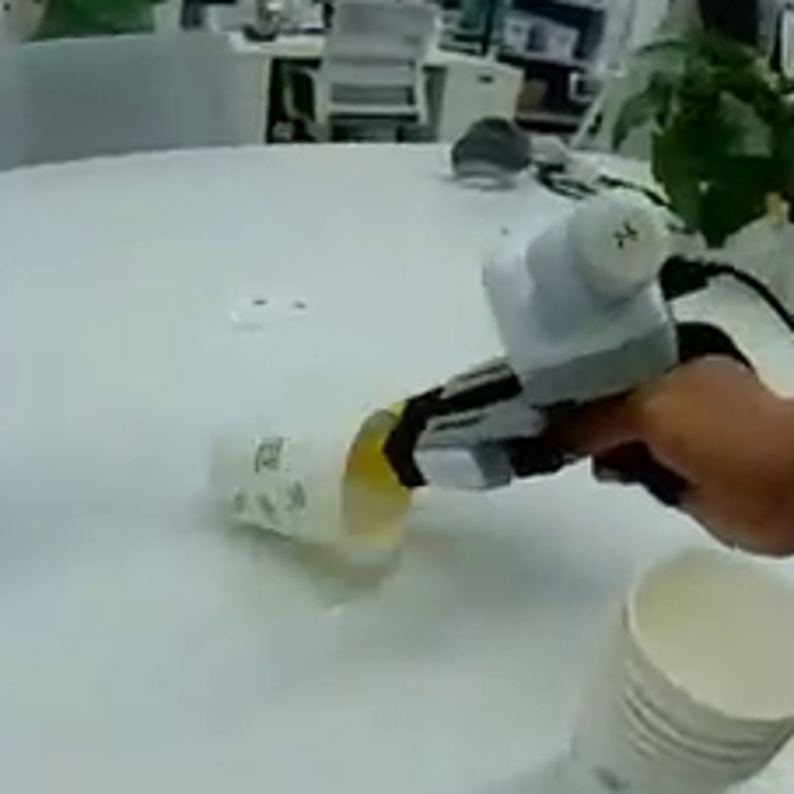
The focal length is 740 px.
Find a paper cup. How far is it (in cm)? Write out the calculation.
Pixel: (316, 487)
Opposite edges: (303, 435), (318, 546)
Size in the image = sqrt((318 - 303)**2 + (546 - 435)**2) = 112 px
Real size ~ 5.4 cm
Depth = focal length * real size / size in the image = 740 * 5.4 / 112 = 35.7 cm
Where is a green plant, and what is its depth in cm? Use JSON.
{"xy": [753, 138], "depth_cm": 67.6}
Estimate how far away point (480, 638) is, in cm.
35.2
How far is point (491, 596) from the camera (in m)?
0.38
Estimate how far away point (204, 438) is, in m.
0.45
